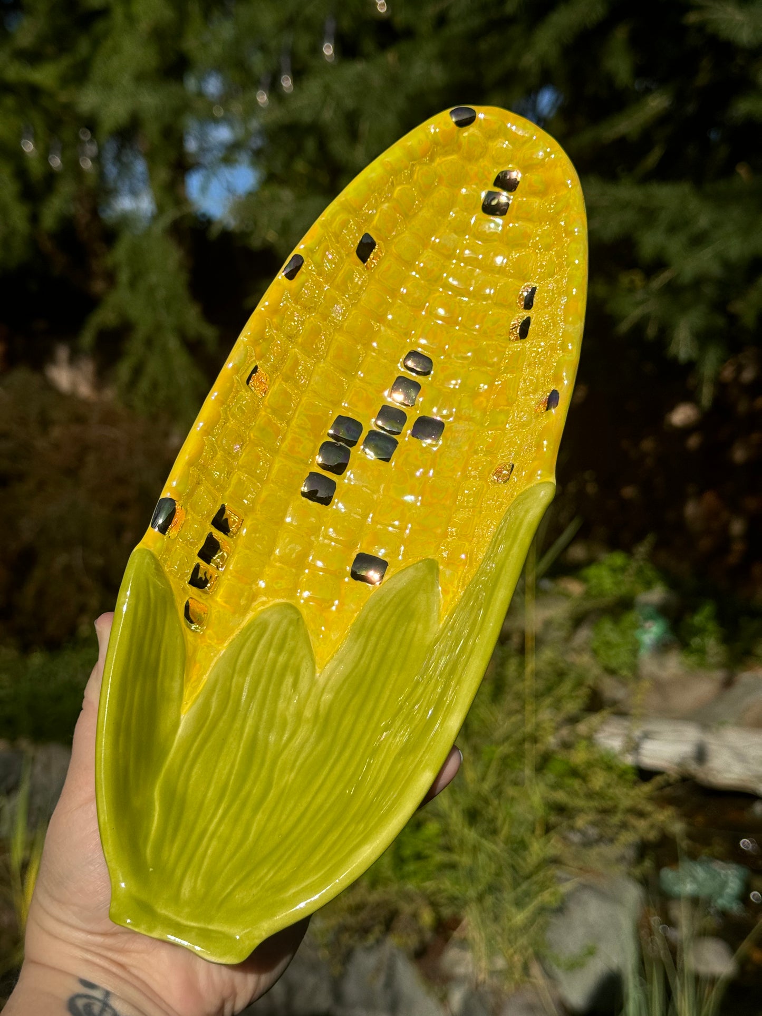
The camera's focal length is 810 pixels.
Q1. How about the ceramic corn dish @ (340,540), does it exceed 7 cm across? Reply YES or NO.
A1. YES

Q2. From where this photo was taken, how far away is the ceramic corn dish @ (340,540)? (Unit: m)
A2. approximately 0.230 m

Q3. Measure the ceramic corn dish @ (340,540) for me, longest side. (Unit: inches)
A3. approximately 9.3 in

